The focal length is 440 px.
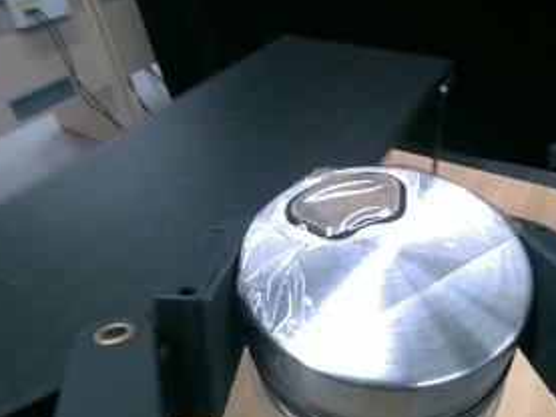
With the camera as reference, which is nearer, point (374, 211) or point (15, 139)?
point (374, 211)

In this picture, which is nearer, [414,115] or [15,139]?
[414,115]

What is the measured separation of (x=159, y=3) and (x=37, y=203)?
4.874 feet

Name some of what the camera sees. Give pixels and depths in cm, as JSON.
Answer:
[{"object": "metal lid", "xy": [384, 281], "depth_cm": 7.7}]

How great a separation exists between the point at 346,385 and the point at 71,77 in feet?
6.296

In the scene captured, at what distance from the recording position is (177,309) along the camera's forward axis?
0.071m

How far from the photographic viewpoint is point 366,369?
0.066 metres

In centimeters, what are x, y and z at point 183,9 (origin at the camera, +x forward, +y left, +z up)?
(158.9, 32.4, 69.8)

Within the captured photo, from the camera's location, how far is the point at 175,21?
161.0 cm

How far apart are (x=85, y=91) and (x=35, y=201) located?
5.548 feet

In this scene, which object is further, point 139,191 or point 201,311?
point 139,191

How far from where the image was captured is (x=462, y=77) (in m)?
1.172

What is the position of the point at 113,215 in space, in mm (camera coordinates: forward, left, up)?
(266, 95, -4)

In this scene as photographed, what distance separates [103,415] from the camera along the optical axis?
54 mm

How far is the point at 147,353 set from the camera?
6.5cm

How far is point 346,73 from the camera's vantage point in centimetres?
37.6

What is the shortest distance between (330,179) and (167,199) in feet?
0.615

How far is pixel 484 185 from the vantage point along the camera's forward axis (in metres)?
0.720
